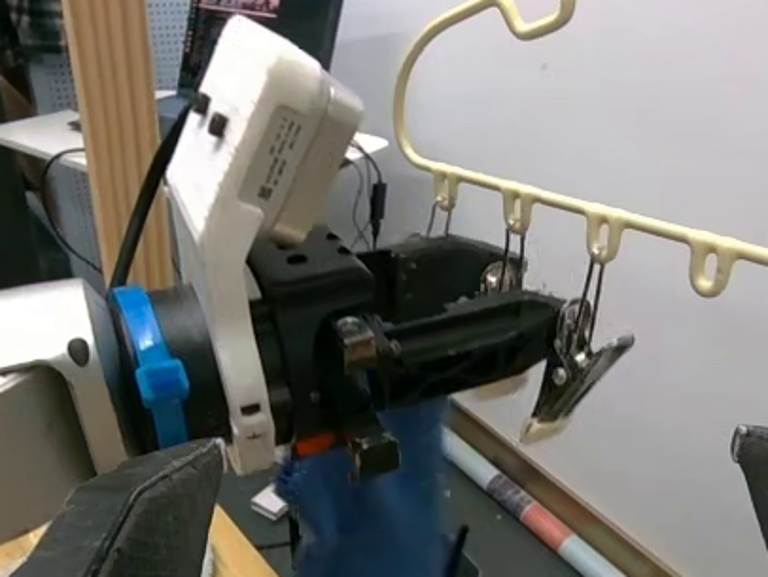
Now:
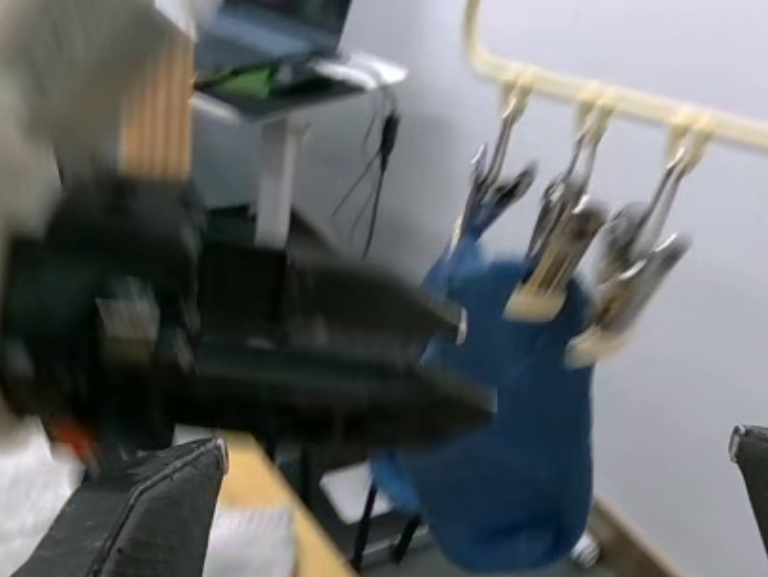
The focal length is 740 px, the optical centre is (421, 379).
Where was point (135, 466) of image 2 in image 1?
on the gripper
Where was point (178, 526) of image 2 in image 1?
on the gripper
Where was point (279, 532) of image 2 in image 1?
out of view
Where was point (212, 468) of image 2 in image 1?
on the gripper
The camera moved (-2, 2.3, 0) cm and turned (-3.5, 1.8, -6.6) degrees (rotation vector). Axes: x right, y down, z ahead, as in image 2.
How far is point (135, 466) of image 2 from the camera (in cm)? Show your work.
Match in image 1: it moves with the camera, so can't triangulate
Depth by eye: about 8.8 cm
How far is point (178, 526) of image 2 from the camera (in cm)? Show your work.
Match in image 1: it moves with the camera, so can't triangulate
Depth by eye: about 9.0 cm
